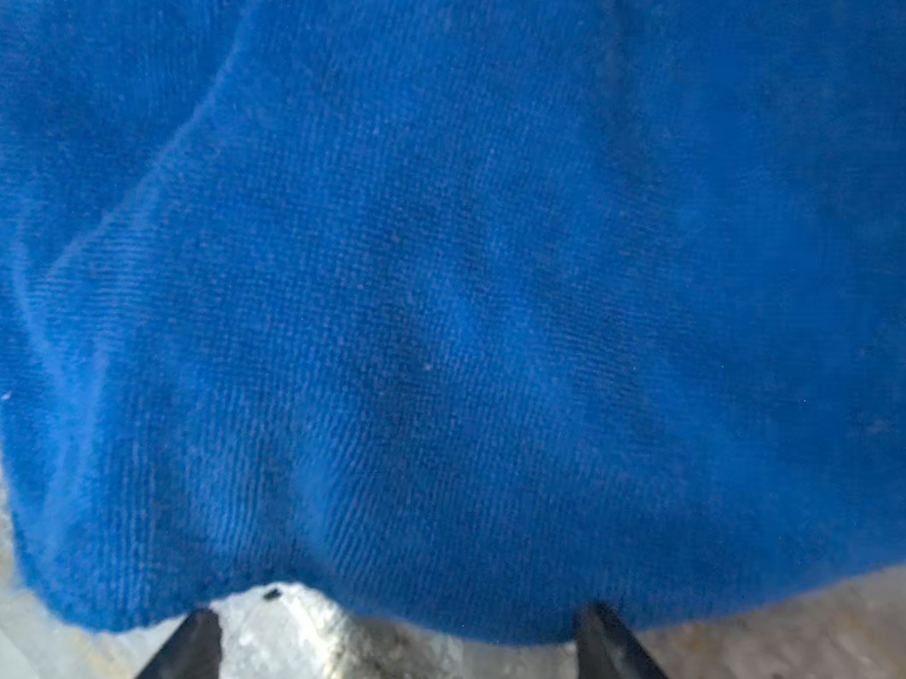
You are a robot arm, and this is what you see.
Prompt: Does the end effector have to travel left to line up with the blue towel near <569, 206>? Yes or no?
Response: No.

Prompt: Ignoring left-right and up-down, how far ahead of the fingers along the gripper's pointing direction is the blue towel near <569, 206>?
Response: 3.1 cm.

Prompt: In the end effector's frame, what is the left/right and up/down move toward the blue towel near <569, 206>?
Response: 3.0 cm right / 5.9 cm up.

